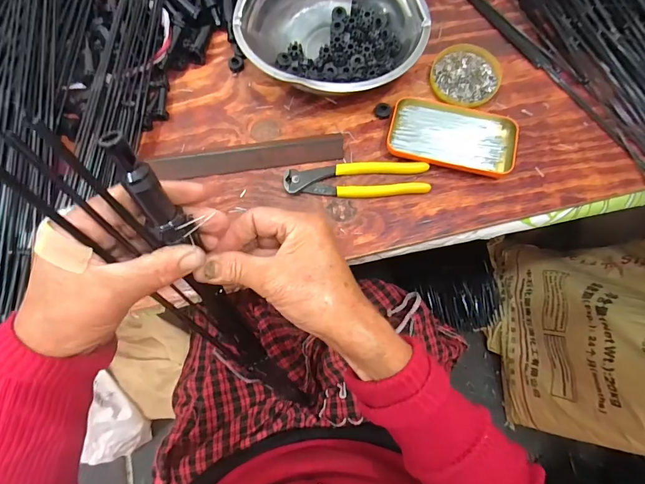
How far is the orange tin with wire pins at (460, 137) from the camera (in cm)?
43.3
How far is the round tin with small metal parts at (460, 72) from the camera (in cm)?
45.9
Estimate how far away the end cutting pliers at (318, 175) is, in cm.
42.3
